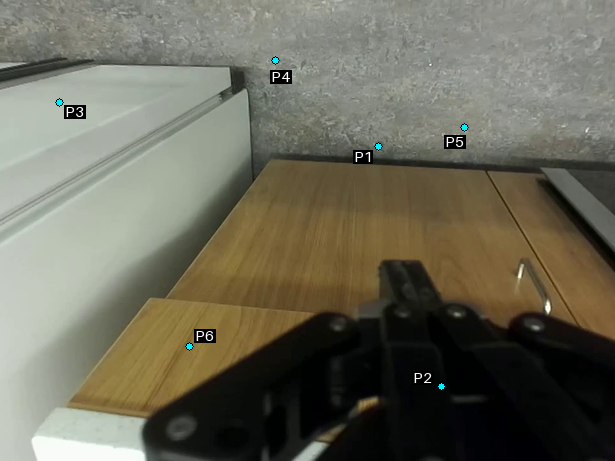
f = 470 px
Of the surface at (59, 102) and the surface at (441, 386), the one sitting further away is the surface at (59, 102).
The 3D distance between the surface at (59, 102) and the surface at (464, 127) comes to 30.9 inches.
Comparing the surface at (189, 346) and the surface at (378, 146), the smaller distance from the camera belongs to the surface at (189, 346).
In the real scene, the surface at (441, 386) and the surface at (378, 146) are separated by 40.0 inches, point to point.
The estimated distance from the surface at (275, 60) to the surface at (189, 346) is 30.6 inches.
